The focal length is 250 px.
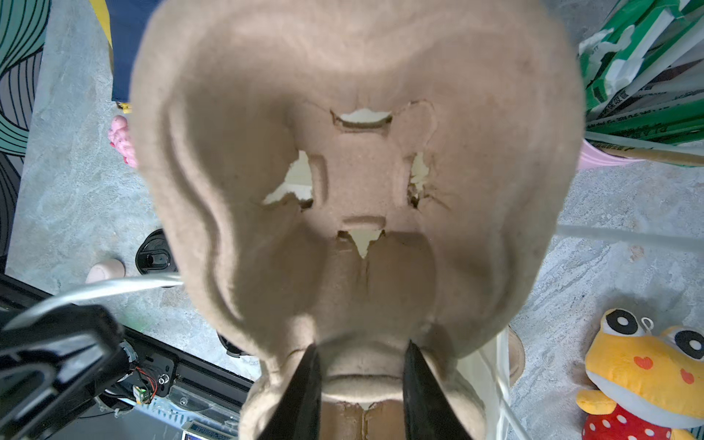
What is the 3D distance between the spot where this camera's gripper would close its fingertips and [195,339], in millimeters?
457

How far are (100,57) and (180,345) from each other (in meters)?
0.464

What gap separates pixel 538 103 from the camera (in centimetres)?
5.5

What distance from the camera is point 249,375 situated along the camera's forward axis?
416 mm

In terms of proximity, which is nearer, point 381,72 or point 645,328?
point 381,72

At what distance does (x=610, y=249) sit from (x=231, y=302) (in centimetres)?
47.4

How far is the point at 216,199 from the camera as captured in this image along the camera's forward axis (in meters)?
0.065

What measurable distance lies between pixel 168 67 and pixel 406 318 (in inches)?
3.65

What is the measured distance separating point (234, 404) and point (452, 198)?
0.518m

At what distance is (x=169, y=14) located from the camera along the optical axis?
4.8cm

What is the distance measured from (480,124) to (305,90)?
4.7 centimetres

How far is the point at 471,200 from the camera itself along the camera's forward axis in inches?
3.00

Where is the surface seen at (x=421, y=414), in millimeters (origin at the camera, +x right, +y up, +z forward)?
(14, -45, 61)

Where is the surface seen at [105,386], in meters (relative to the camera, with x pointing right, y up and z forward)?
(-0.399, -0.247, 0.385)

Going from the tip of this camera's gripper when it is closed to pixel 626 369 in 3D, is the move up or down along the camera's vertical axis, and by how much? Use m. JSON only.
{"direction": "down", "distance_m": 0.122}

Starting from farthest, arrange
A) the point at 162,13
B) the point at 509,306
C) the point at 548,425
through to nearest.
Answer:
the point at 548,425
the point at 509,306
the point at 162,13

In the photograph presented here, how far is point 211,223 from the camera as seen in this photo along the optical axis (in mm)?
67

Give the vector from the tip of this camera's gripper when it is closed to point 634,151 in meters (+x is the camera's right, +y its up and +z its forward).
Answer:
(0.199, 0.095, 0.086)

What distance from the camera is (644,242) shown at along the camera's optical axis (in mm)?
343

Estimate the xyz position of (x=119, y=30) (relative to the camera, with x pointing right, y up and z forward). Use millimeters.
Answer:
(-323, 231, 330)

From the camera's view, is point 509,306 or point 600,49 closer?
point 509,306

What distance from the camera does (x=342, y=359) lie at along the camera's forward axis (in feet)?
0.276

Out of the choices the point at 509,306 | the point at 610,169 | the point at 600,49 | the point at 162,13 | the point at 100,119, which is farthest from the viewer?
the point at 100,119

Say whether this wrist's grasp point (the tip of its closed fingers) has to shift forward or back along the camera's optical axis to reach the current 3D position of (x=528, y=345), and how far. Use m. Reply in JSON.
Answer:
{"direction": "forward", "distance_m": 0.274}

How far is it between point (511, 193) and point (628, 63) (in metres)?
0.155

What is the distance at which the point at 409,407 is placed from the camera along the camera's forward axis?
2.65 inches

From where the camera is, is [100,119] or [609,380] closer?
[609,380]
